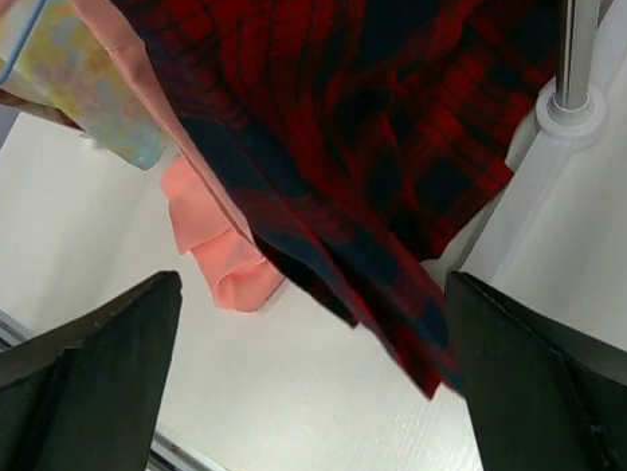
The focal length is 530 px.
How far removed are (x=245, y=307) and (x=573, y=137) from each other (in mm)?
344

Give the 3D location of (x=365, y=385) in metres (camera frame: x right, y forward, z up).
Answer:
(0.047, 0.476, -0.135)

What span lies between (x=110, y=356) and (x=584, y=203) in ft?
1.402

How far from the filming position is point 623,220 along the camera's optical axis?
1.404 feet

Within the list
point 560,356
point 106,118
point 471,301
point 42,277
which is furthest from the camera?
point 42,277

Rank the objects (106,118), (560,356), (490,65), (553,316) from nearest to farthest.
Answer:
(560,356) < (106,118) < (553,316) < (490,65)

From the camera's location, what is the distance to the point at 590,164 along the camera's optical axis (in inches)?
17.48

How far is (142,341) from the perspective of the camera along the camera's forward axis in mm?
120

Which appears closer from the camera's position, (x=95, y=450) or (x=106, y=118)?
(x=95, y=450)

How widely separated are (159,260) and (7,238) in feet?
0.830

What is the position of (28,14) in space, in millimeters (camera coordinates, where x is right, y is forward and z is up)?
(-168, 304, 131)

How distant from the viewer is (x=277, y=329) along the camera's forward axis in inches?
20.49

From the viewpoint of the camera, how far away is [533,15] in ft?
1.565

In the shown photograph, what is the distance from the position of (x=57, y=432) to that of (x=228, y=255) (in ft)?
1.545

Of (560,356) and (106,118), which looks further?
(106,118)

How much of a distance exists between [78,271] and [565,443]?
2.093ft

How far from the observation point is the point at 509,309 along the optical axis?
0.113m

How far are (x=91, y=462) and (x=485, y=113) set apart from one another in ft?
1.512

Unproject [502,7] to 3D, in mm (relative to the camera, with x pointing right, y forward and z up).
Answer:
(177, 480, 213)

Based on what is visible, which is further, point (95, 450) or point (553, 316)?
point (553, 316)

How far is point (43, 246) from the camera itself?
0.664m

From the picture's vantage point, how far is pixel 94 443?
96 mm

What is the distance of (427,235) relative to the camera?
1.559 ft
